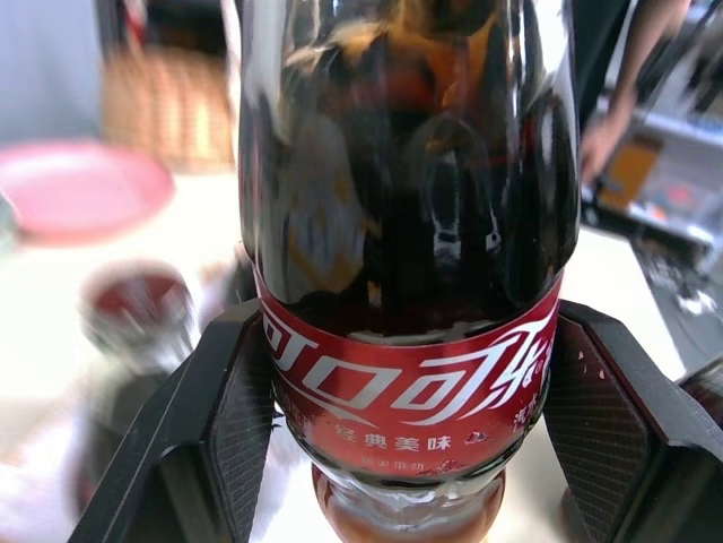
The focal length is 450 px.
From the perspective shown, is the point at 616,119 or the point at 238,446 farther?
the point at 616,119

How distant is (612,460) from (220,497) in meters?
0.056

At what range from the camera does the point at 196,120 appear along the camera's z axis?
560 millimetres

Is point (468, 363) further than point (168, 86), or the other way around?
point (168, 86)

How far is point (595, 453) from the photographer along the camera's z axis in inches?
2.64

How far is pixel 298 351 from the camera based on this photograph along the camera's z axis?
67 mm

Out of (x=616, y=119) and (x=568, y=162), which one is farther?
(x=616, y=119)

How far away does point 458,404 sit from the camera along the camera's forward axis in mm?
63

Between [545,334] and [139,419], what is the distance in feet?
0.197

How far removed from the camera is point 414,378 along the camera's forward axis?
0.198 ft

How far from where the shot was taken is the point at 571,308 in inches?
3.12

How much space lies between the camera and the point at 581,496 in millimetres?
72

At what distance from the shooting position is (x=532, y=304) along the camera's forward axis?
6.2 centimetres

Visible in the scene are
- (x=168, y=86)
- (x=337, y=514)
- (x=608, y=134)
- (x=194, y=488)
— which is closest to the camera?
(x=194, y=488)

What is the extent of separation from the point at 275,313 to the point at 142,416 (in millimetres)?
23

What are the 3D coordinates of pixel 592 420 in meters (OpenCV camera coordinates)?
(0.035, 0.023, 0.068)

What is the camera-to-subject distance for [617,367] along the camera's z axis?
65 mm

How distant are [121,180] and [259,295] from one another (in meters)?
0.503

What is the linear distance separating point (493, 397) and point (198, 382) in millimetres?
43

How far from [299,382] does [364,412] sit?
0.012m

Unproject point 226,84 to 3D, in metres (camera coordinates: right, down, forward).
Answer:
(-0.169, -0.237, 0.557)

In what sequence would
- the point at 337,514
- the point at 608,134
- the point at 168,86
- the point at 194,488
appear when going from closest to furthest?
the point at 194,488 < the point at 337,514 < the point at 168,86 < the point at 608,134

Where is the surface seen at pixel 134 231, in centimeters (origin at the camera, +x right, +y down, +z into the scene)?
(-22.1, -4.1, 43.5)
